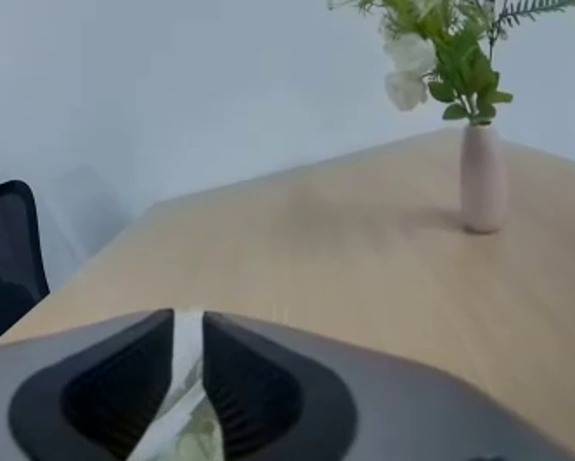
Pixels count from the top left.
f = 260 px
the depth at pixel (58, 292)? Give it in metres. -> about 0.374 m
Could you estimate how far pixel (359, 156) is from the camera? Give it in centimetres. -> about 71.1 cm
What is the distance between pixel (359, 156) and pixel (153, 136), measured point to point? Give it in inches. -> about 24.9 in
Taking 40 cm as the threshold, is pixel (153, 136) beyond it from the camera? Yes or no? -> yes
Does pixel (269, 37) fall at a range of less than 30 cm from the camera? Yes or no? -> no
